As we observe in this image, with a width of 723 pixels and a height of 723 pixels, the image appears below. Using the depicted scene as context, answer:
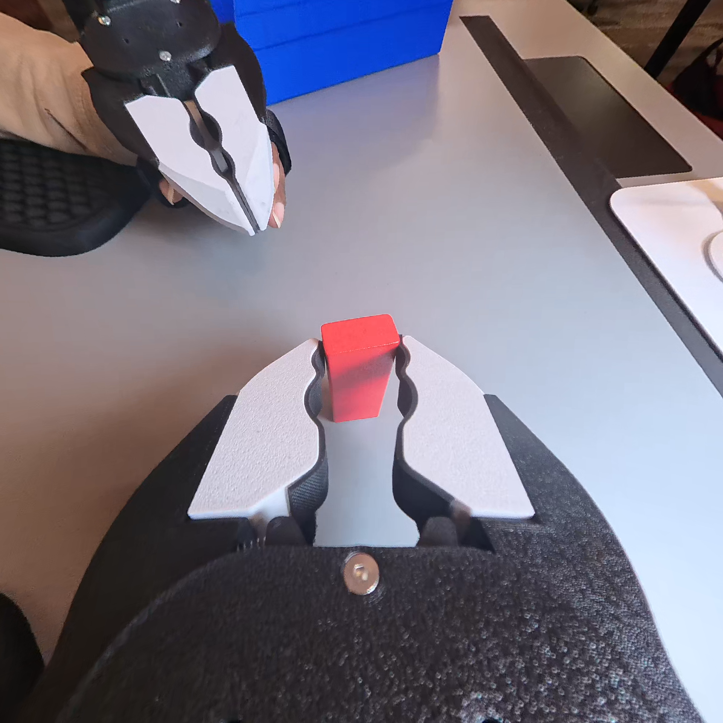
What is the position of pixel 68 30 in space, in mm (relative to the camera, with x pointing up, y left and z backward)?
(2321, 2054, -2126)

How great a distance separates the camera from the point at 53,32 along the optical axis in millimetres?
2109

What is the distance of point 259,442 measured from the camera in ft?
0.257

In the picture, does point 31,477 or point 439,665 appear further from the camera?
point 31,477

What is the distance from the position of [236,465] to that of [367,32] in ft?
1.610

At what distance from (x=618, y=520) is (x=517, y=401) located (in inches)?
3.24

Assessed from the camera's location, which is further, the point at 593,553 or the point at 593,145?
the point at 593,145

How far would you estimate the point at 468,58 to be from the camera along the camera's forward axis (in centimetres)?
41.4

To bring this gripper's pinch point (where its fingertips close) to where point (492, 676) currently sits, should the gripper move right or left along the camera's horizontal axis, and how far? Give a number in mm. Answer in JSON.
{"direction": "right", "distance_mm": 17}

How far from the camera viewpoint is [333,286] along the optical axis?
9.59 inches

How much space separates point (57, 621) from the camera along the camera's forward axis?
15.1 cm

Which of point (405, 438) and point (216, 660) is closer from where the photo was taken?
point (216, 660)

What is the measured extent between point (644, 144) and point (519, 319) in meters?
0.296

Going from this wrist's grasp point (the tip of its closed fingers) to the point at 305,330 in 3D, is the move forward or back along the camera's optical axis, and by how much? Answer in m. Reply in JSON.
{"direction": "forward", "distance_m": 0.082}

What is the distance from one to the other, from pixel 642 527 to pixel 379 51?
0.535m

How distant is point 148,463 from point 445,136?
0.410 metres

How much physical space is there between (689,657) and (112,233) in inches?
18.36

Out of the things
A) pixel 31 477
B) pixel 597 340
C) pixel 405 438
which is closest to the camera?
pixel 405 438

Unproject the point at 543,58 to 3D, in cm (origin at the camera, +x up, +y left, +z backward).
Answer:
(41.4, -24.9, -41.5)

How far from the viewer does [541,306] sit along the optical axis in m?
0.237

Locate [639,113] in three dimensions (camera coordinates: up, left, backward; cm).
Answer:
(29.1, -32.7, -35.7)

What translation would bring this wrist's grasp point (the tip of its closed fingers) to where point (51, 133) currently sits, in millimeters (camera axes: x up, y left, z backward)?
(190, 270, -120)

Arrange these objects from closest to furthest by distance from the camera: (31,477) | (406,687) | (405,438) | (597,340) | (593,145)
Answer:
(406,687) < (405,438) < (31,477) < (597,340) < (593,145)

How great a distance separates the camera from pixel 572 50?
0.426 m

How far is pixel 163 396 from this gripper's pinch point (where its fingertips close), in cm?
14.8

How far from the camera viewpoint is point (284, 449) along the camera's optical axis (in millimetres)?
76

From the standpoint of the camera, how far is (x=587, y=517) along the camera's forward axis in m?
0.062
